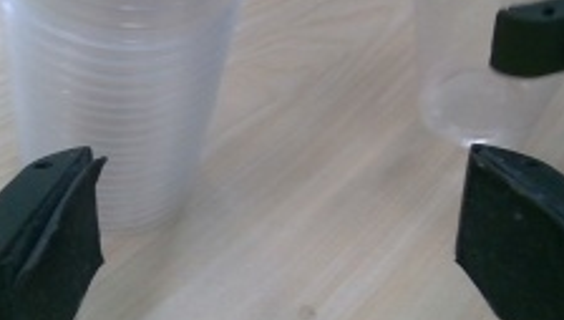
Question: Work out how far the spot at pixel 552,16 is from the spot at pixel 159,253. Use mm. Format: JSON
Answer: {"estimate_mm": 147}

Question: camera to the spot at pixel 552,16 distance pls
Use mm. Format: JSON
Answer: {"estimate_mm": 149}

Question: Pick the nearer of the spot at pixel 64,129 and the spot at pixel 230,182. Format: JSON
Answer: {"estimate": "spot at pixel 64,129"}

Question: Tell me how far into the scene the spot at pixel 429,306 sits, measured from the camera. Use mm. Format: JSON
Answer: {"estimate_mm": 223}

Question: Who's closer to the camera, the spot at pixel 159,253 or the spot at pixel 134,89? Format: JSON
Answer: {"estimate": "spot at pixel 134,89"}

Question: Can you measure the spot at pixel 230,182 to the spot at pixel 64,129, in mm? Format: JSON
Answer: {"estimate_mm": 86}

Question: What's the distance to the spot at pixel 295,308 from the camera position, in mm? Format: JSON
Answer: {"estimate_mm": 205}

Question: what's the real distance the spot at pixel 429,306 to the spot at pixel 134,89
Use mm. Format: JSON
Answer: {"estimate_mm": 146}

